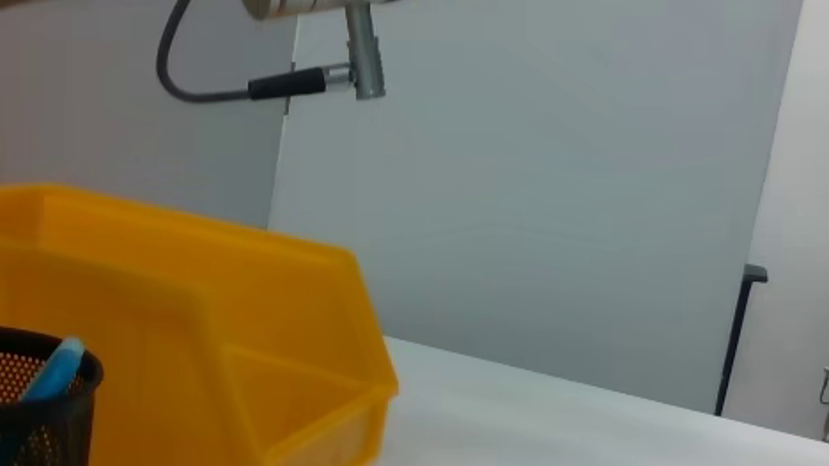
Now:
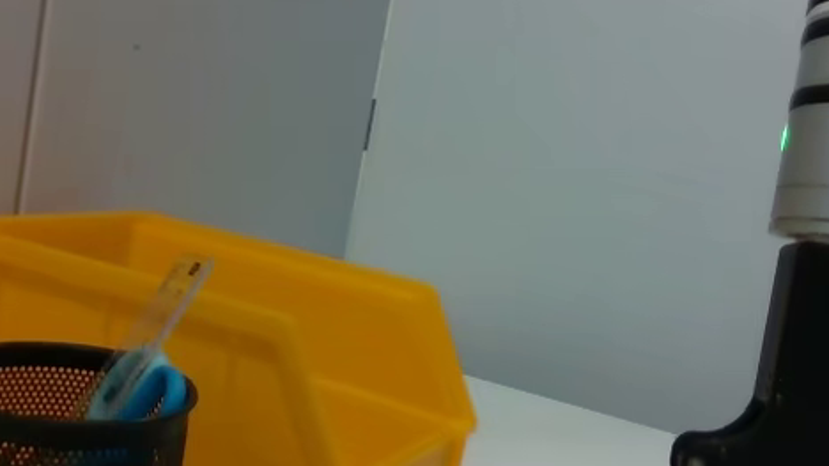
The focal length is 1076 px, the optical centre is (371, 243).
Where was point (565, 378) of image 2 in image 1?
[489, 337]
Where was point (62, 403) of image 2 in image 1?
out of view
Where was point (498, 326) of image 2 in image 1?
[422, 289]
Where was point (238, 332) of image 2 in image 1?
[148, 305]
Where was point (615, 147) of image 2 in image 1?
[533, 107]
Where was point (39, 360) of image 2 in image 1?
out of view
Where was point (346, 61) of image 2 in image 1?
[261, 24]
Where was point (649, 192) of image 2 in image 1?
[567, 151]
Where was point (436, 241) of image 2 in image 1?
[358, 205]
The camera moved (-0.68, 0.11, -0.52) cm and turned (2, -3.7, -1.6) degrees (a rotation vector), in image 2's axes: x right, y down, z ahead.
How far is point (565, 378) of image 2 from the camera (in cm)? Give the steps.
Match in image 1: (489, 337)
Lens distortion: small
With the camera's turn undone = (489, 337) rotated by (-2, 3.7, 1.6) degrees = (557, 380)
Parallax in x = 557 − 565 = -8 px, too small to triangulate
Depth by eye ≈ 90.4 cm
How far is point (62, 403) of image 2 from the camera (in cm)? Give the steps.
Match in image 1: out of view, so can't triangulate
Depth by eye ≈ 37.9 cm
